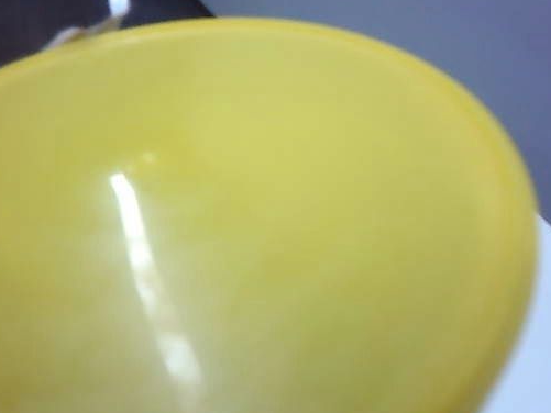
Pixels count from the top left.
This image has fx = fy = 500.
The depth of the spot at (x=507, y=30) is 28.6 inches.
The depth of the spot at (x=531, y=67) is 28.1 inches.
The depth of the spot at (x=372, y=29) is 41.4 inches.
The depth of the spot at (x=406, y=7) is 36.3 inches.
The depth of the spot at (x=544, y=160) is 29.7 inches.
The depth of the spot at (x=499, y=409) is 9.4 inches.
